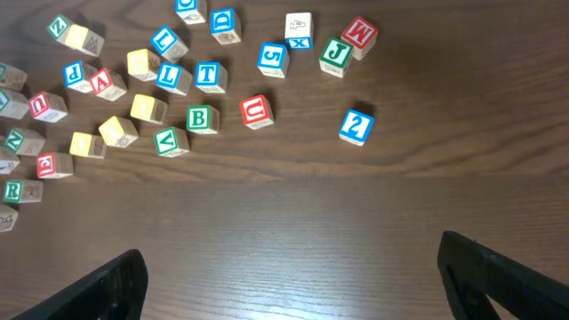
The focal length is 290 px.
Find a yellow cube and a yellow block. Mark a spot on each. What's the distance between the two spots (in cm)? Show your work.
Yellow cube: pixel (117, 130), depth ≈ 37.4 cm
Yellow block: pixel (77, 32), depth ≈ 40.0 cm
Offset in the image plane ≈ 15.8 cm
Depth offset = 40.0 - 37.4 = 2.6 cm
Straight-line distance = sqrt(offset in the image plane^2 + depth offset^2) = sqrt(15.8^2 + 2.6^2) = 16.0 cm
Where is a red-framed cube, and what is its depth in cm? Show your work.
Location: (255, 110)
Edges: (243, 117), (270, 108)
Size in pixels = sqrt((270 - 243)^2 + (117 - 108)^2) = 28 px
Real size ≈ 3.4 cm
Distance from the camera = focal length * real size / size in pixels = 290 * 3.4 / 28 = 35.2 cm
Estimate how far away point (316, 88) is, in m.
0.357
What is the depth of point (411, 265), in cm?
31.8
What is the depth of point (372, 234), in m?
0.329
